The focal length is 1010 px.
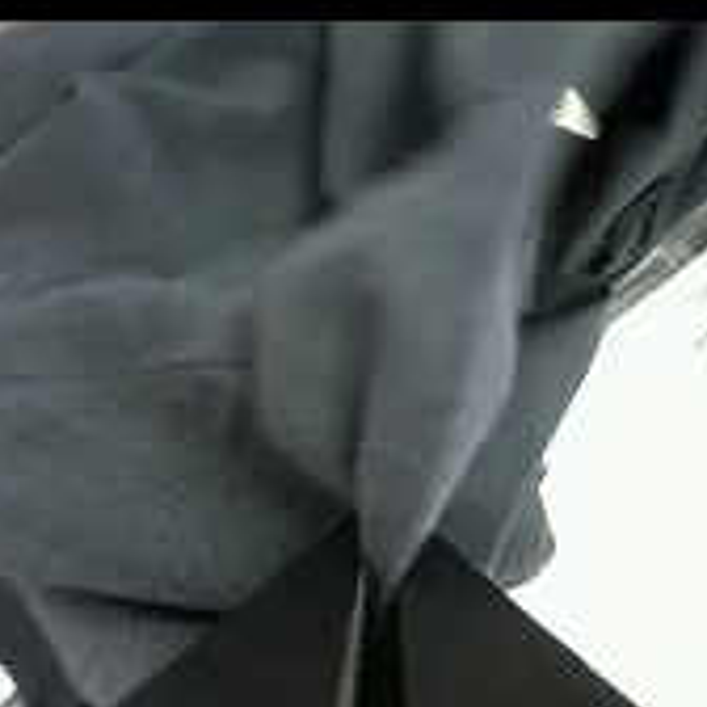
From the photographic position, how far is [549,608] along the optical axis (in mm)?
480

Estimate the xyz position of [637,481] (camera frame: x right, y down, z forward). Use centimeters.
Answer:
(14.1, 6.4, 49.9)

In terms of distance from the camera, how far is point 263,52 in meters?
0.39

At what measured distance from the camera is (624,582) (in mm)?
496

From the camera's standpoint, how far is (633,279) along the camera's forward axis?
49.7cm

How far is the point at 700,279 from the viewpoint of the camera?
514 mm

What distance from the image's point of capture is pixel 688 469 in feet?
1.68

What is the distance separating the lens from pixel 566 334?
16.39 inches

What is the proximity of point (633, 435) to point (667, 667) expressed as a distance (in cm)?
12.0

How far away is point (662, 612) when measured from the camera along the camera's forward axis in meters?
0.51

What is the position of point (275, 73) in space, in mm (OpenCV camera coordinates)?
(-30, -108, 395)

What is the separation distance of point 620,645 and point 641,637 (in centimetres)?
1.3

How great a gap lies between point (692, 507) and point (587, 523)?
0.212ft

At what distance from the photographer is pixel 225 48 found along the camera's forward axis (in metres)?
0.39

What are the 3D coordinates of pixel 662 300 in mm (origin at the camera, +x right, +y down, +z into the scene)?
(154, -26, 505)

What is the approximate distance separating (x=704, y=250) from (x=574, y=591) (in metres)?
0.18
